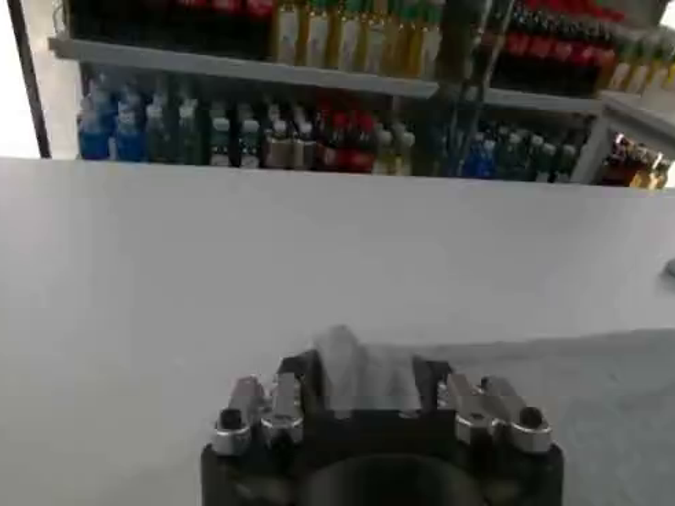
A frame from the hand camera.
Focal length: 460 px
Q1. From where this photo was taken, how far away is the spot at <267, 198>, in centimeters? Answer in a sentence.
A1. In camera coordinates, the spot at <267, 198> has a depth of 38 cm.

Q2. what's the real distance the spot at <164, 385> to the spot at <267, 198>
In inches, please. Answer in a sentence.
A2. The estimated distance from the spot at <267, 198> to the spot at <164, 385> is 8 in.

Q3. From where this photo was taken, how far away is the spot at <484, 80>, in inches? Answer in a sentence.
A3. Looking through the camera, the spot at <484, 80> is about 43 in away.

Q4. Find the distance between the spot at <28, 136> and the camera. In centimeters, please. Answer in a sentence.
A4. Seen from the camera, the spot at <28, 136> lies at a depth of 163 cm.

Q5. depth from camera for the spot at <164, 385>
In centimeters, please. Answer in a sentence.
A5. The camera sees the spot at <164, 385> at a depth of 21 cm.

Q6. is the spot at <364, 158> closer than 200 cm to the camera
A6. yes

